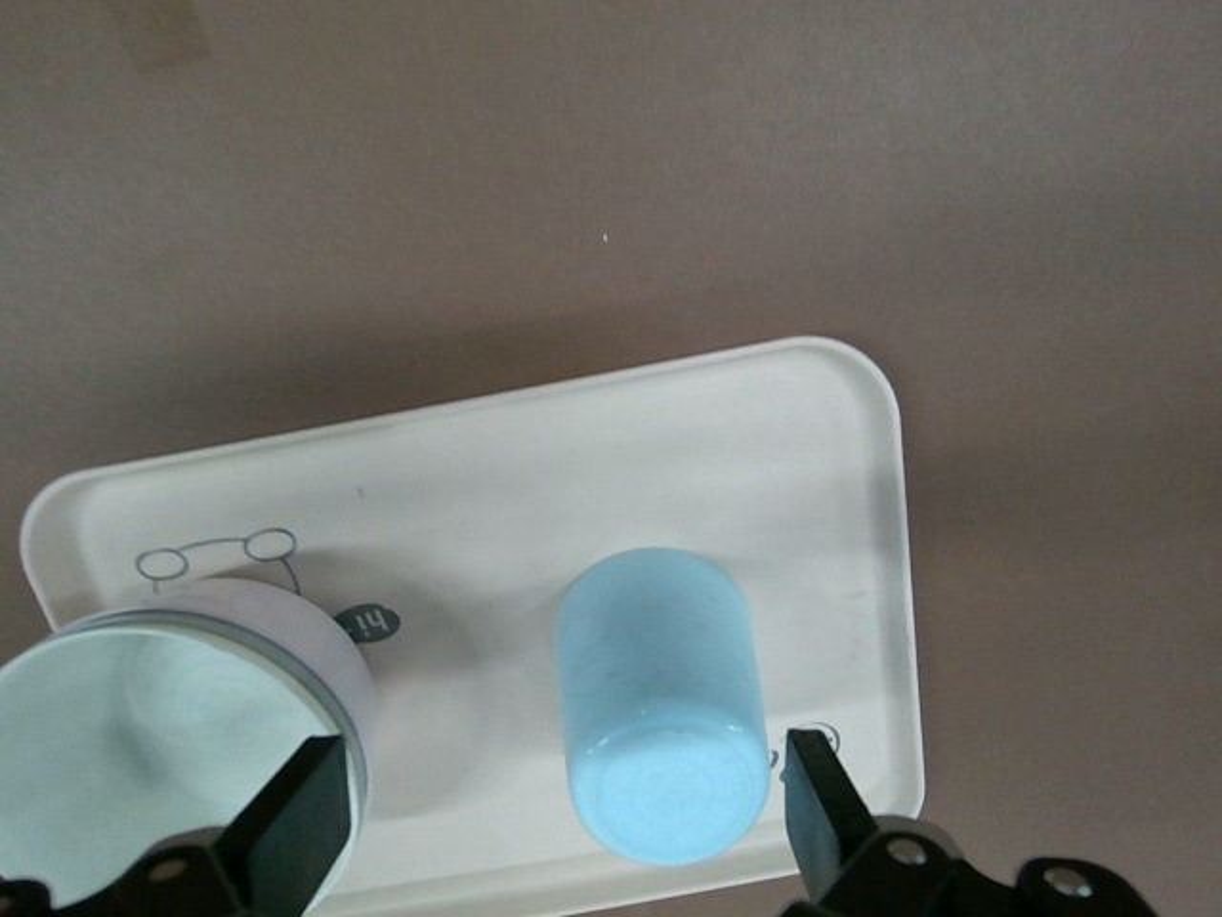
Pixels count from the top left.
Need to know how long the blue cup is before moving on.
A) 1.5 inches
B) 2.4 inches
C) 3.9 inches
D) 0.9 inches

C)

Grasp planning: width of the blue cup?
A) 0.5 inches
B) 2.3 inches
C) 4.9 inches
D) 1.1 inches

B)

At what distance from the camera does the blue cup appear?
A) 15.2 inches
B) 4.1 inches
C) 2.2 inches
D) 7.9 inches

D)

